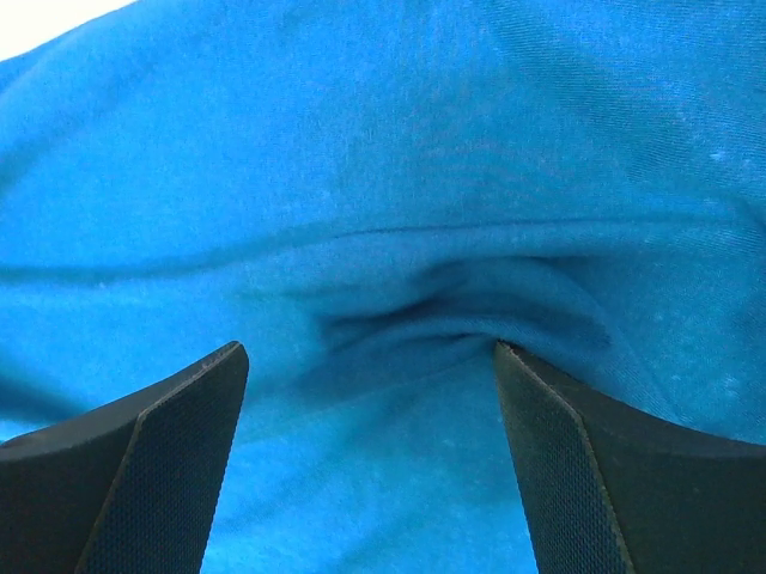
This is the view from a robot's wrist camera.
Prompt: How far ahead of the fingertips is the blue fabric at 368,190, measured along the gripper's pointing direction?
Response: Approx. 1.7 in.

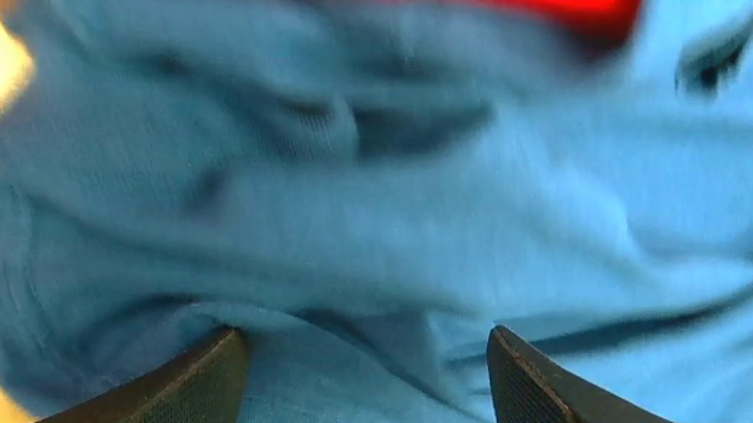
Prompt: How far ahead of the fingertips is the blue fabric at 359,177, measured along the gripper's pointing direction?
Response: Approx. 0.9 in.

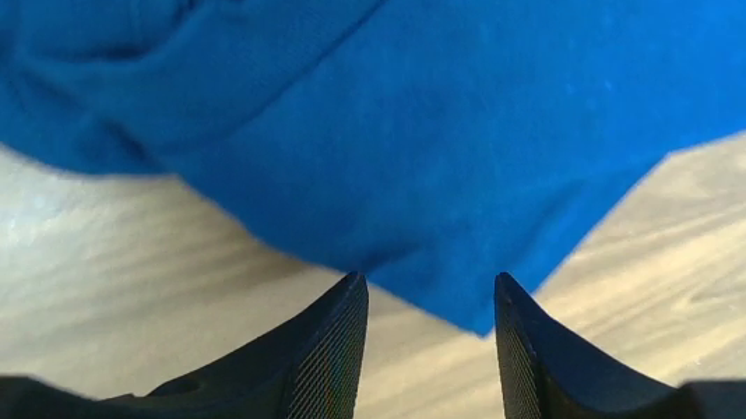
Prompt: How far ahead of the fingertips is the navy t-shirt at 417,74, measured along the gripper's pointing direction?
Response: Approx. 1.6 in.

